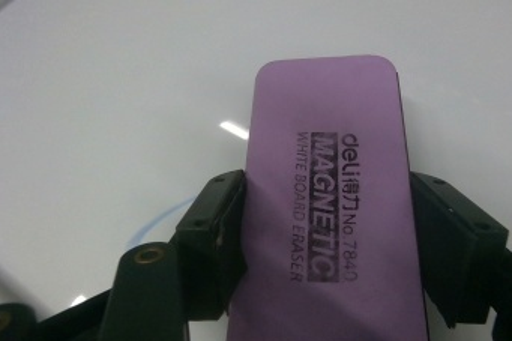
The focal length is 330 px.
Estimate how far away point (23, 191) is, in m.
0.145
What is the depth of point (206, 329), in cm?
10.2
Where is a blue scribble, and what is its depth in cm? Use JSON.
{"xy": [170, 212], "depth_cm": 13.3}
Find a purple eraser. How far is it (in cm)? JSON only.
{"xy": [326, 304], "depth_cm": 7.7}
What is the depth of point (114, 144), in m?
0.150
